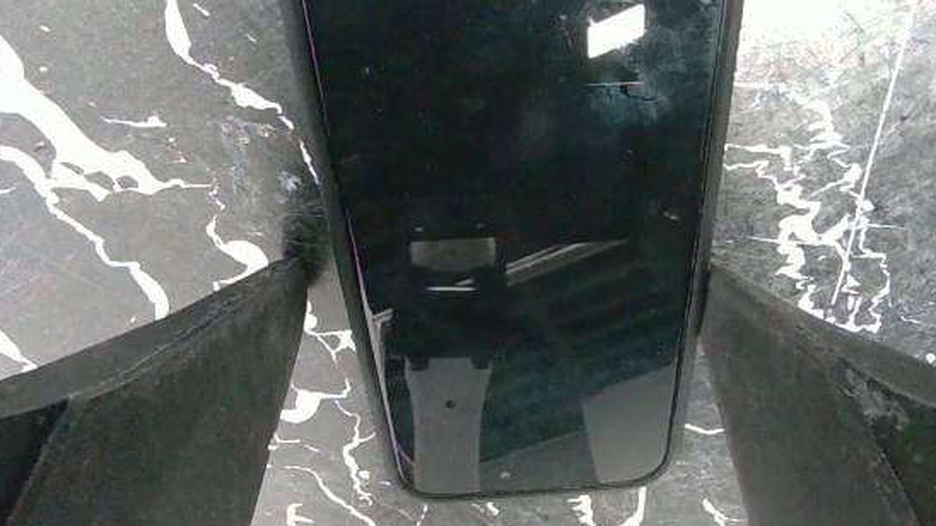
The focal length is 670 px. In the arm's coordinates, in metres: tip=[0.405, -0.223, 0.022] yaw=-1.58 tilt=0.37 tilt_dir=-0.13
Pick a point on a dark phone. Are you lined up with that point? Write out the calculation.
Dark phone: at (514, 33)
Where the gripper would land: (500, 278)
Offset right in the image ≈ 0.001 m
Offset up in the image ≈ 0.058 m
Image right, in the arm's axes = (cos(yaw), sin(yaw)) = (cos(-1.58), sin(-1.58)) = (-0.009, -1.000)
Image up, in the arm's axes = (-sin(yaw), cos(yaw)) = (1.000, -0.009)
Move = offset right × image right + offset up × image up = 0.001 × (-0.009, -1.000) + 0.058 × (1.000, -0.009) = (0.058, -0.002) m
Goal = tip + move = (0.405, -0.223) + (0.058, -0.002) = (0.463, -0.225) m
Length of the move = √(0.058² + (-0.002)²) = 0.058 m
Lined up (within 0.02 m)? 0.058 ≥ 0.02, so no
